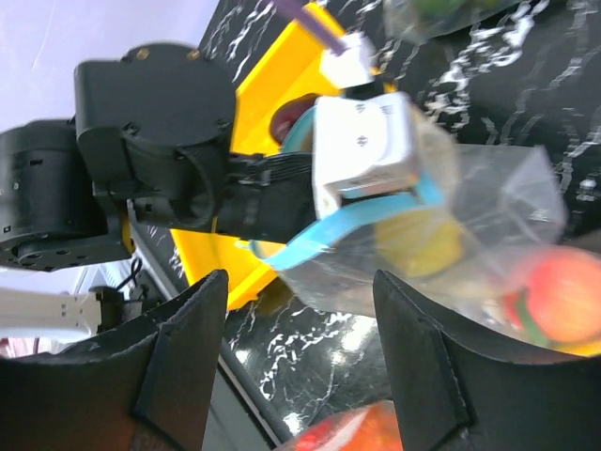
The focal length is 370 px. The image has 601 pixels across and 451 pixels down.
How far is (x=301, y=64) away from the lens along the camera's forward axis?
19.67 inches

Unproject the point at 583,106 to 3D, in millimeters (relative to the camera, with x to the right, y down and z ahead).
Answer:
(249, -109, 324)

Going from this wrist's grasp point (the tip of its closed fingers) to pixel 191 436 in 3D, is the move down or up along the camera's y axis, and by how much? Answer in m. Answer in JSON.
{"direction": "down", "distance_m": 0.038}

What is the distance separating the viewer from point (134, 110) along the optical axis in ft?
0.54

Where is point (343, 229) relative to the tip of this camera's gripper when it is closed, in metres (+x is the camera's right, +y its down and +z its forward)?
(0.022, -0.019, 0.047)

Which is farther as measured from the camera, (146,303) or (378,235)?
(146,303)

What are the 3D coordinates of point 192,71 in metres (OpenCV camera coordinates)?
(-0.054, -0.076, 0.177)

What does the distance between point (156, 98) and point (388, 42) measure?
0.37 meters

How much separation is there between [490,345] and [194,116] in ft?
0.49

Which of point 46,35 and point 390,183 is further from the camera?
point 46,35

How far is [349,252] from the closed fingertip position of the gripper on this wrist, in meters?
0.09

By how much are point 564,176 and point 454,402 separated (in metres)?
0.34

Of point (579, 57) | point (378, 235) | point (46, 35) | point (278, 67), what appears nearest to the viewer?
point (378, 235)

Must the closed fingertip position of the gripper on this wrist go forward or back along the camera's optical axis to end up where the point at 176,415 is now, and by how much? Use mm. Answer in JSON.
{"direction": "back", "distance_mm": 60}

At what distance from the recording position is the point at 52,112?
650 mm

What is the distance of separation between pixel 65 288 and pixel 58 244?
81.3cm

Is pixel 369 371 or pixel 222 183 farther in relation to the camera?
pixel 369 371

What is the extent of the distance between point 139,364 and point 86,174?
6.75 inches

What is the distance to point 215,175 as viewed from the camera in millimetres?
185

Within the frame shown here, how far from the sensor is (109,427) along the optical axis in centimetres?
6.2

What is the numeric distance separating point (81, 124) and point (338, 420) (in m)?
0.31

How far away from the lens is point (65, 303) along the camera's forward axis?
1.704ft

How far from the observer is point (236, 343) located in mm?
546

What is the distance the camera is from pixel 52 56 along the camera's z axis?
0.60 metres

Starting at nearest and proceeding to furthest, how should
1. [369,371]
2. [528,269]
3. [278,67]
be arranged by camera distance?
[528,269]
[369,371]
[278,67]

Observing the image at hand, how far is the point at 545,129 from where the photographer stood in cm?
34.0

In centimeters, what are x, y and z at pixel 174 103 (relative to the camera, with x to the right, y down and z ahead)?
(-6.0, -5.8, 16.9)
